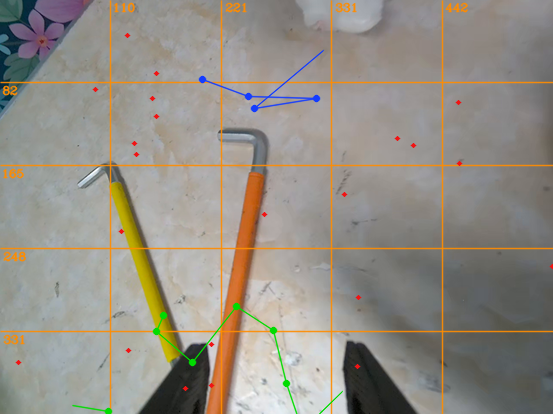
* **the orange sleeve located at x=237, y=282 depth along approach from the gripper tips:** 3 inches
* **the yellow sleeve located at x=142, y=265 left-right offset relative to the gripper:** 3 inches left
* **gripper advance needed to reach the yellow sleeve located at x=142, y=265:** 4 inches
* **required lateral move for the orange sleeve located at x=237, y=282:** Left
